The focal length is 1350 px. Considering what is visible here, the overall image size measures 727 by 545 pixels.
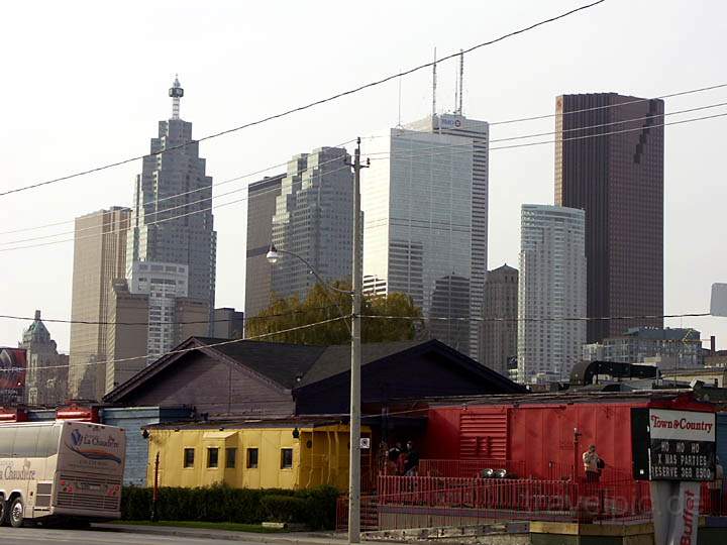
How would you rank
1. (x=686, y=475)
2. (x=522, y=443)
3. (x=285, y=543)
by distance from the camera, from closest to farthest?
(x=686, y=475), (x=285, y=543), (x=522, y=443)

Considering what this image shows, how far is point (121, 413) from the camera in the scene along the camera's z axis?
5666 centimetres

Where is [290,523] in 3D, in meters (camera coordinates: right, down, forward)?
(-2.37, 8.12, 43.75)

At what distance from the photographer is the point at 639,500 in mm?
36719

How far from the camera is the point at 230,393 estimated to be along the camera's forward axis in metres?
54.4

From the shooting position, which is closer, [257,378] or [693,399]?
[693,399]

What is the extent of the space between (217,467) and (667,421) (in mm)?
22211

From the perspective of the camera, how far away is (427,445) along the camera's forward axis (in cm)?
4912

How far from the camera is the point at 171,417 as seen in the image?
55.4 meters

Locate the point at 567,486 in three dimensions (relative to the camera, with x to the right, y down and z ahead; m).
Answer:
(5.40, 5.66, 35.69)

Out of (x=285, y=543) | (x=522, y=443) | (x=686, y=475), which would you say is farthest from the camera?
(x=522, y=443)

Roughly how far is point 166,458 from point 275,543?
14893 mm

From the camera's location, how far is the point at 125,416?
56.4m

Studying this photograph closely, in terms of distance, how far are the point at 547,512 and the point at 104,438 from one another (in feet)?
57.1

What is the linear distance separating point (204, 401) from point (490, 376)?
11848 mm

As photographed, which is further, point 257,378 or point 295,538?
point 257,378

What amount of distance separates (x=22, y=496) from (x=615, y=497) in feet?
68.4

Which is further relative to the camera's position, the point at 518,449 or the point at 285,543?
the point at 518,449

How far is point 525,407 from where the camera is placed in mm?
45250

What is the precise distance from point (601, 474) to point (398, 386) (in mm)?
14588

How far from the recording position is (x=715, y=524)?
3822cm

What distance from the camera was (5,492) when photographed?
154 feet

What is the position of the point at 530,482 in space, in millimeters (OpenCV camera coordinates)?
(4666, 5879, 37750)
